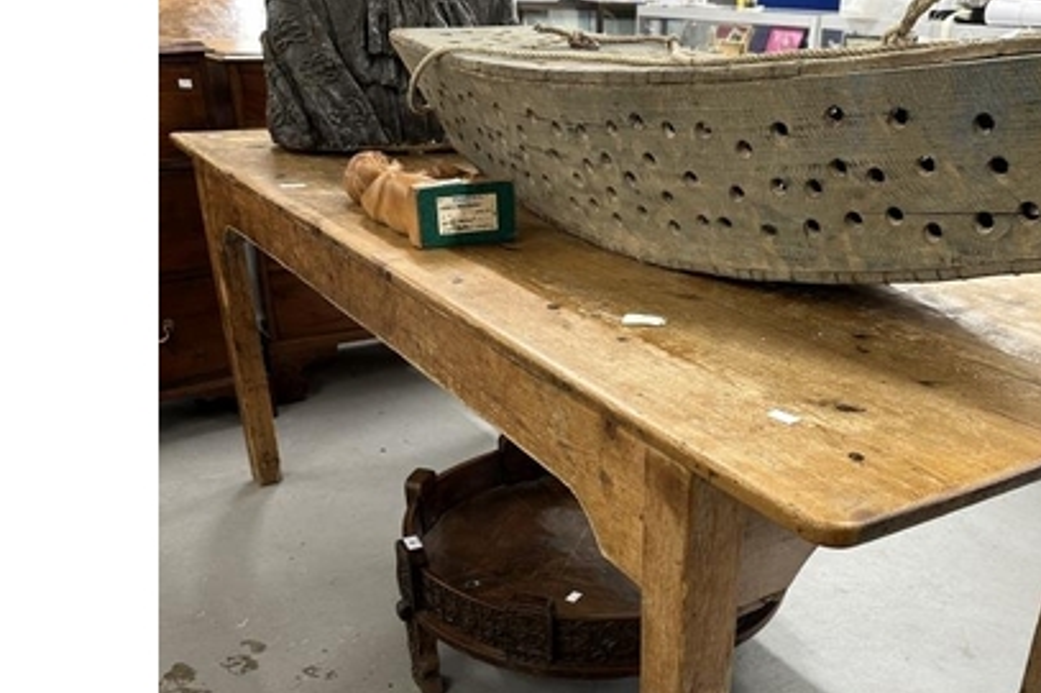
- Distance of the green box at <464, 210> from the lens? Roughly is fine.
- 207 cm
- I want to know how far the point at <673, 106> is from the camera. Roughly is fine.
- 175 cm
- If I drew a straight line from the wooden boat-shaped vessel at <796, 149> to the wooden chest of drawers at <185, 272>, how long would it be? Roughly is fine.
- 218 cm
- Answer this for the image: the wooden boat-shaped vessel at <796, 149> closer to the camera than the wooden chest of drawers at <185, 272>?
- yes
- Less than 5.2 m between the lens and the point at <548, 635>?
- yes
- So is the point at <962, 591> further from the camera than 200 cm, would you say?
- yes
